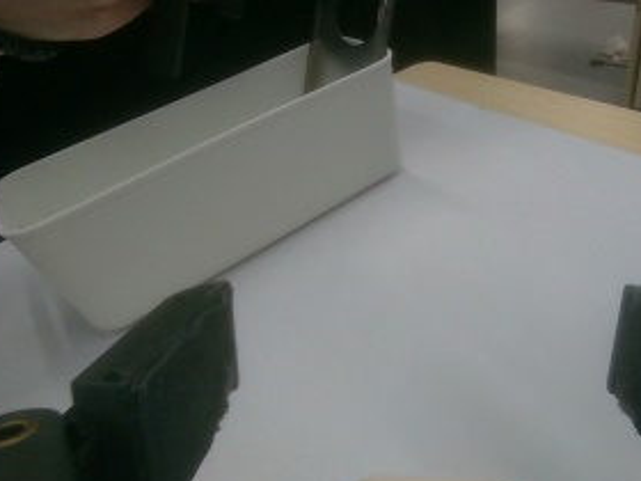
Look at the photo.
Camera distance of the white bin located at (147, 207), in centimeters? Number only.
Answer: 30.2
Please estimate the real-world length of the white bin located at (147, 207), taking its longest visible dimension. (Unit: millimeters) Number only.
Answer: 259
